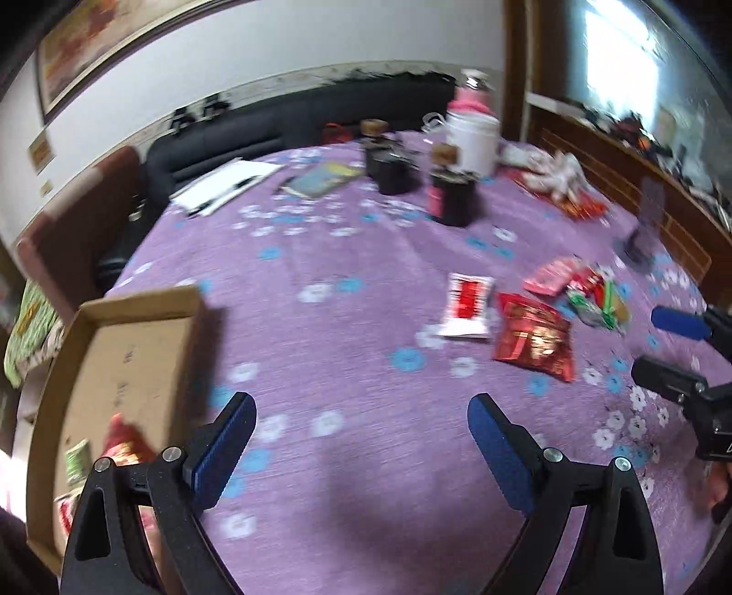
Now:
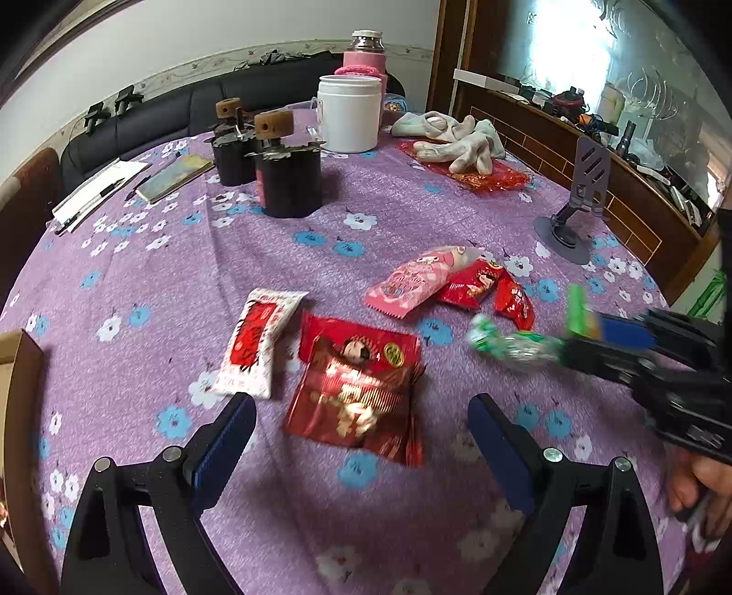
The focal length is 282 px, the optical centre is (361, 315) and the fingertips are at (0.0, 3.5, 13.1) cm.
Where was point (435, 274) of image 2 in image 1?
[565, 273]
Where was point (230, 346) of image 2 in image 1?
[452, 306]
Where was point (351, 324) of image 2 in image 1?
[526, 297]
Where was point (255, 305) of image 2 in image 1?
[463, 282]
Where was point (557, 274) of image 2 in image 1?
[630, 280]
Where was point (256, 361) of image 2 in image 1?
[478, 314]
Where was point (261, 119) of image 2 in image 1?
[438, 148]
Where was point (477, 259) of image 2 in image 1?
[585, 266]
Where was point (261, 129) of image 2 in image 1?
[439, 157]
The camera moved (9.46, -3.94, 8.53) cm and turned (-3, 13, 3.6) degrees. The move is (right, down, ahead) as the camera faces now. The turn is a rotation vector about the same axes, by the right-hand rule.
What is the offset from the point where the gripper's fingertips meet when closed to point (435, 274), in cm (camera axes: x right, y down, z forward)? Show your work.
Same point in image 1: (565, 273)
Lens distortion: too large to triangulate
Estimated depth: about 16.8 cm
Right of the camera: about 4.6 cm
Down from the camera: about -2.5 cm
Offset = (right, down, depth) - fingertips = (4.6, -2.5, 16.8) - (0.0, 3.5, 13.1) = (4.6, -6.0, 3.7) cm
Between the fingers? no
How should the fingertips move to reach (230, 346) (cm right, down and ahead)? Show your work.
Same point in image 1: (452, 306)
Lens distortion: too large to triangulate
Estimated depth: about 14.4 cm
Right of the camera: about -7.3 cm
Down from the camera: about 1.7 cm
Offset = (right, down, depth) - fingertips = (-7.3, 1.7, 14.4) - (0.0, 3.5, 13.1) = (-7.3, -1.8, 1.3) cm
Between the fingers? no
